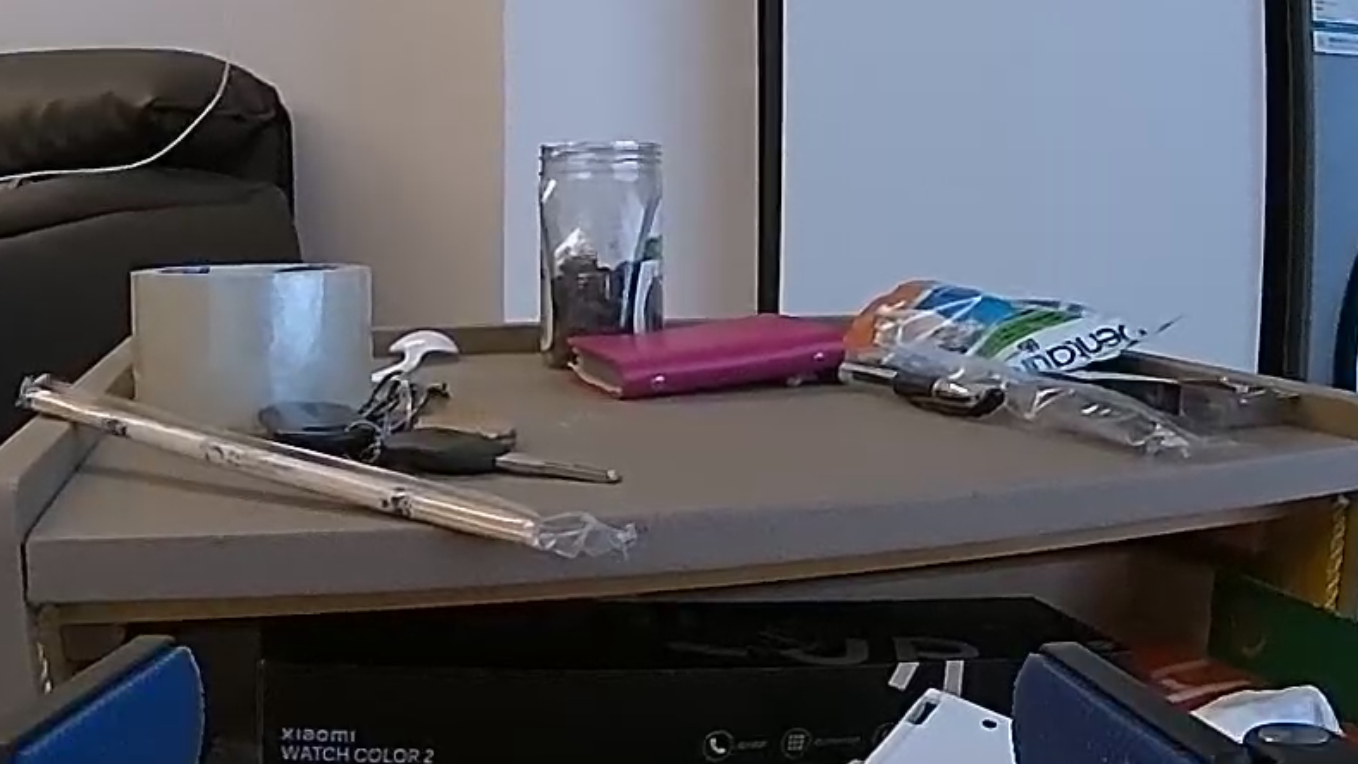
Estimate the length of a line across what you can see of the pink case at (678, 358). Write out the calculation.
Actual size ~ 11.6 cm
Edge pixels: (573, 368), (842, 343)
Apparent size = sqrt((842 - 573)**2 + (368 - 343)**2) = 270 px
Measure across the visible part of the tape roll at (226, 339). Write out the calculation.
Actual size ~ 8.8 cm
Edge pixels: (133, 348), (370, 348)
Apparent size = 370 - 133 = 237 px
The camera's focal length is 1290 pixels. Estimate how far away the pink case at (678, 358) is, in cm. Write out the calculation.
Distance from the camera = focal length * actual size / apparent size = 1290 * 11.6 / 270 = 55.4 cm
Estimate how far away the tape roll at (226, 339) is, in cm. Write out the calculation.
Distance from the camera = focal length * actual size / apparent size = 1290 * 8.8 / 237 = 47.9 cm
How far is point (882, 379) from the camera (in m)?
0.520
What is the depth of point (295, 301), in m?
0.455
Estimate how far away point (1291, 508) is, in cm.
41.3
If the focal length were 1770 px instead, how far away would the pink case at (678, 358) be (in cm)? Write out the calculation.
Distance from the camera = focal length * actual size / apparent size = 1770 * 11.6 / 270 = 76.0 cm
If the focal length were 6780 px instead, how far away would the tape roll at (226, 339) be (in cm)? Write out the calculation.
Distance from the camera = focal length * actual size / apparent size = 6780 * 8.8 / 237 = 251.7 cm
